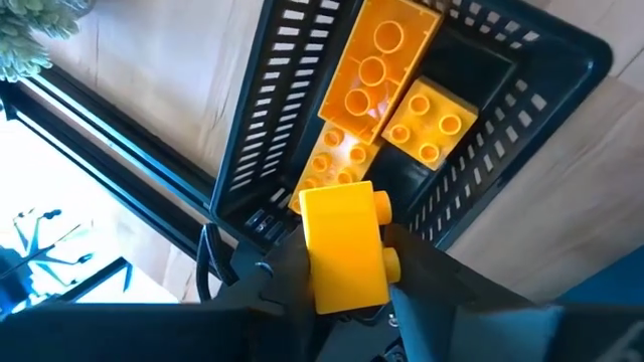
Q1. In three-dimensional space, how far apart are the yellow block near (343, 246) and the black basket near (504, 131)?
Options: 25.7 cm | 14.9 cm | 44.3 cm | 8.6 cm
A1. 8.6 cm

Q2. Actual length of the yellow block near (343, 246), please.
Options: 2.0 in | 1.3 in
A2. 1.3 in

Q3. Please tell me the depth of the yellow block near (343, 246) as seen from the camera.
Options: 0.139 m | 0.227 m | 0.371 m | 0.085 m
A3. 0.085 m

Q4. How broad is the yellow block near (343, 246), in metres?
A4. 0.019 m.

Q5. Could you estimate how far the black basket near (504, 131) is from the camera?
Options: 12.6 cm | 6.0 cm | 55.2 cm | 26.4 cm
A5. 12.6 cm

